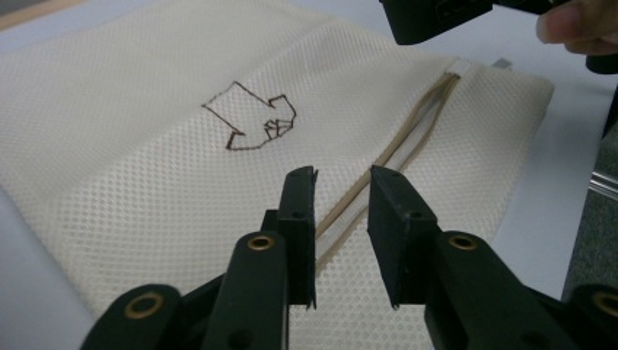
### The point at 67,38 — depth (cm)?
28.9 centimetres.

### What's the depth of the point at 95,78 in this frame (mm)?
257 millimetres.

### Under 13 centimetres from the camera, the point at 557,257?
Nope.

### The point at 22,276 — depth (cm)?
15.9 centimetres.

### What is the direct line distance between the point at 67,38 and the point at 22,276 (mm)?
233 millimetres.

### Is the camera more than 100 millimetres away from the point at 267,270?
Nope.

